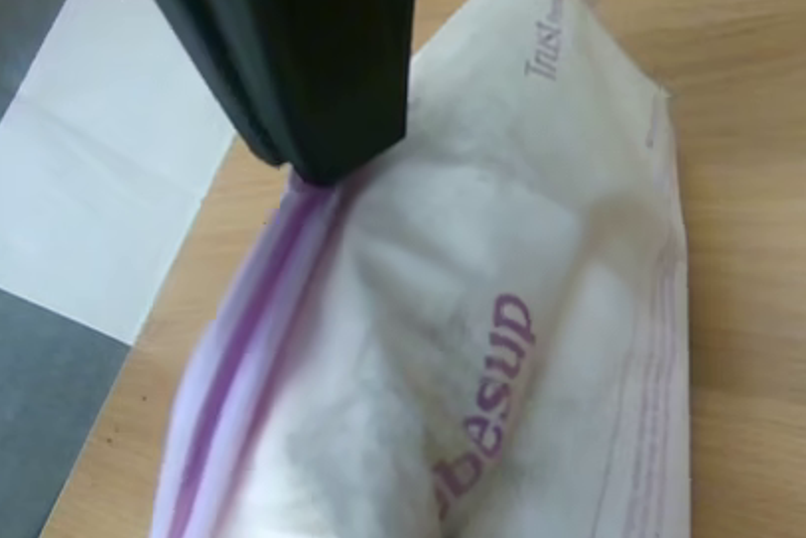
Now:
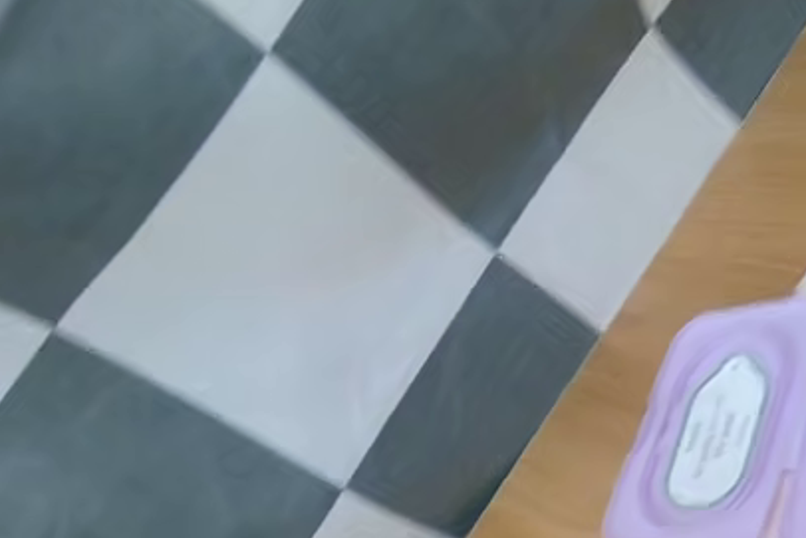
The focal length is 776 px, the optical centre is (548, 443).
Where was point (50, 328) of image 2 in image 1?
out of view
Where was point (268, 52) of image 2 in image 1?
out of view
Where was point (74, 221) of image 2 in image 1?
out of view
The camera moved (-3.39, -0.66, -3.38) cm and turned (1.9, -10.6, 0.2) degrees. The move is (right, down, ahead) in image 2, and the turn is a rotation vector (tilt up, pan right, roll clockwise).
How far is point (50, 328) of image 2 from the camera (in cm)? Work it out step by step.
In image 1: out of view, so can't triangulate
Estimated depth ≈ 33.0 cm
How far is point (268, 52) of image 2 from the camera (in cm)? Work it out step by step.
In image 1: out of view, so can't triangulate
Estimated depth ≈ 35.8 cm
